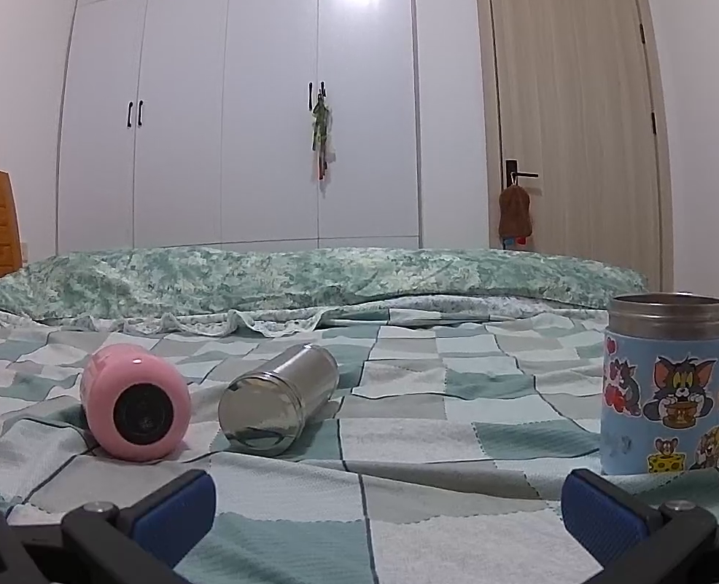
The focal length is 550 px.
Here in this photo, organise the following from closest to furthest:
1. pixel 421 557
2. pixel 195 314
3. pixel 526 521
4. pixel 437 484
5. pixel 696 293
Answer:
pixel 421 557
pixel 526 521
pixel 437 484
pixel 195 314
pixel 696 293

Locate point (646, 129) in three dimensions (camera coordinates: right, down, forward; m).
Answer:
(1.336, -0.795, 2.250)

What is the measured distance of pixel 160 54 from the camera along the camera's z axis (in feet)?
7.41

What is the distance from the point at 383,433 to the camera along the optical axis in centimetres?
39.6

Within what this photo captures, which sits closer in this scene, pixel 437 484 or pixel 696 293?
pixel 437 484

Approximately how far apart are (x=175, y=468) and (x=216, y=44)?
2344 millimetres

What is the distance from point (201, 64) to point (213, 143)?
1.291ft

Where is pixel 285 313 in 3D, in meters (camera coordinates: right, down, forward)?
(-0.146, 0.041, 1.071)

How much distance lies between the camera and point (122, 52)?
2257mm

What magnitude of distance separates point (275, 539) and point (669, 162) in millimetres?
2633

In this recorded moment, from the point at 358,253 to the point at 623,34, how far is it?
2.00 metres

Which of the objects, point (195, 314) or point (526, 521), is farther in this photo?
point (195, 314)

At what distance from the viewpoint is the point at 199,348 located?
0.88 m

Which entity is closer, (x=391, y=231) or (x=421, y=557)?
(x=421, y=557)

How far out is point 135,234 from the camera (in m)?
2.30

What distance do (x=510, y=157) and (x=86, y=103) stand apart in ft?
6.51

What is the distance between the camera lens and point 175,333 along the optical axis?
39.00 inches

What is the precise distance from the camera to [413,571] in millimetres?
203

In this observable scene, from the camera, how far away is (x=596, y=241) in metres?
2.28

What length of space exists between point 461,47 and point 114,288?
182.3 cm

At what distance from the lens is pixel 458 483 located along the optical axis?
293 millimetres

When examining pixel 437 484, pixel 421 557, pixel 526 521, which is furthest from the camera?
pixel 437 484

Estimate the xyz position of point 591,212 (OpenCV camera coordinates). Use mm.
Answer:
(1030, -369, 2274)
